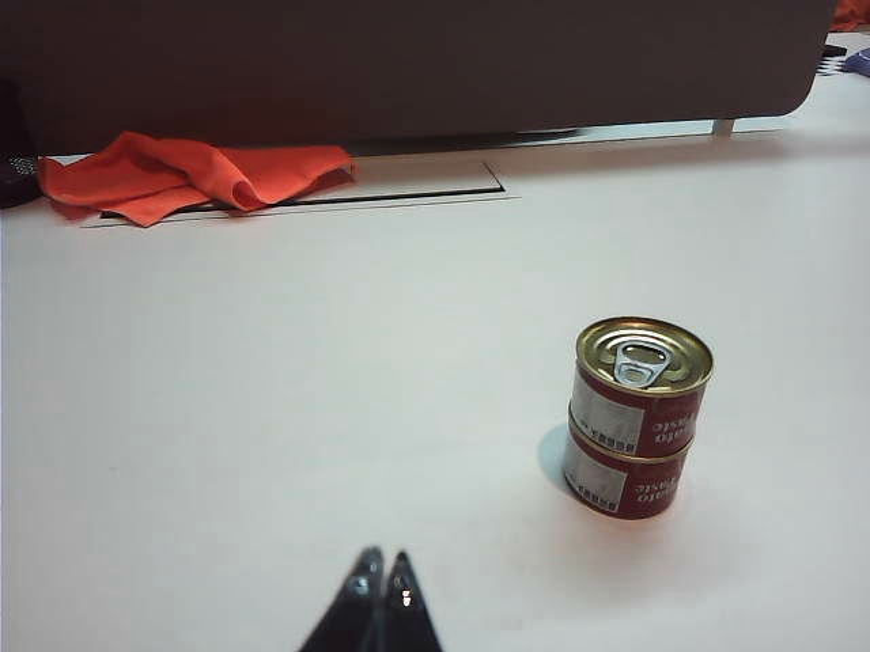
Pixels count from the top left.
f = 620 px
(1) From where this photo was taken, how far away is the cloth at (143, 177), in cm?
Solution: 61.7 cm
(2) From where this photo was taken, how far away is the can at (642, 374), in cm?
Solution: 24.4 cm
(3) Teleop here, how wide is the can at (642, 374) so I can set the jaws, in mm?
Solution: 48 mm
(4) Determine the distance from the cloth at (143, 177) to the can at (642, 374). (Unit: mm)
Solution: 557 mm
